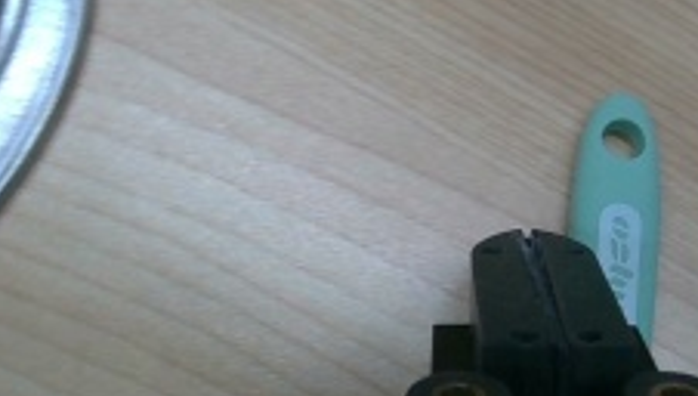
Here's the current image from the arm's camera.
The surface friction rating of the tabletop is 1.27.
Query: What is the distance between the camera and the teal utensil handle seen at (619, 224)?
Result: 10.8 centimetres
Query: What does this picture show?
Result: A black gripper is over a light wood-grain surface, with a green handle with a hole in its end on the right and the edge of a shiny round metallic object at the upper left.
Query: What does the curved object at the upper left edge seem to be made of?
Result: It seems to be made of shiny metal.
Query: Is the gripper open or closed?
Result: Closed, or very nearly
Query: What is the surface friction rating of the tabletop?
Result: 1.27
